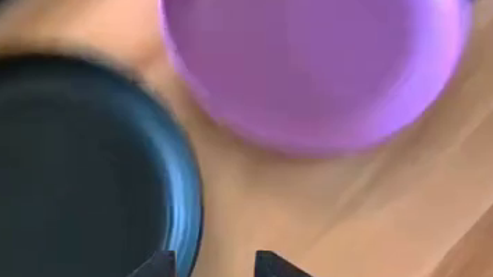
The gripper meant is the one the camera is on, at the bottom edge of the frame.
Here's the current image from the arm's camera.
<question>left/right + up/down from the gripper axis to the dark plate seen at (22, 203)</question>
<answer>Left 109 millimeters / down 47 millimeters</answer>
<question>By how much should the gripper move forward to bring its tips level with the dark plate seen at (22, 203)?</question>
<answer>About 166 millimeters</answer>
